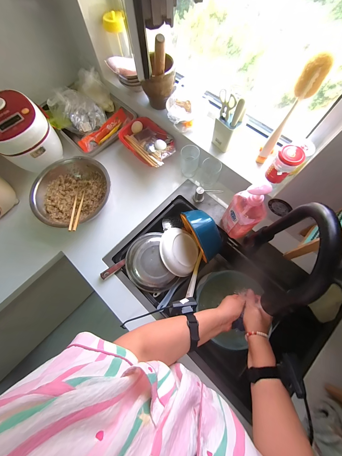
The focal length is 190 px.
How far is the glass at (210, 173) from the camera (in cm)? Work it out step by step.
Edges: (214, 158), (203, 188)
Actual size across the view ≈ 12.3 cm
Size in the image = sqrt((214 - 203)^2 + (188 - 158)^2) = 32 px
Depth = focal length * actual size / size in the image = 190 * 12.3 / 32 = 73.0 cm
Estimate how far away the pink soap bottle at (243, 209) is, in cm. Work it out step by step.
Edges: (223, 230), (272, 186)
Actual size across the view ≈ 19.0 cm
Size in the image = sqrt((272 - 223)^2 + (230 - 186)^2) = 66 px
Depth = focal length * actual size / size in the image = 190 * 19.0 / 66 = 54.7 cm
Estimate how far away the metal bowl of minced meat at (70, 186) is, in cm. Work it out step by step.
Edges: (29, 193), (110, 193)
Actual size across the view ≈ 29.7 cm
Size in the image = 110 - 29 = 81 px
Depth = focal length * actual size / size in the image = 190 * 29.7 / 81 = 69.7 cm
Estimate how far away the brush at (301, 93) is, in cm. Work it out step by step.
Edges: (327, 52), (257, 163)
Actual size across the view ≈ 34.1 cm
Size in the image = sqrt((327 - 257)^2 + (163 - 52)^2) = 131 px
Depth = focal length * actual size / size in the image = 190 * 34.1 / 131 = 49.5 cm
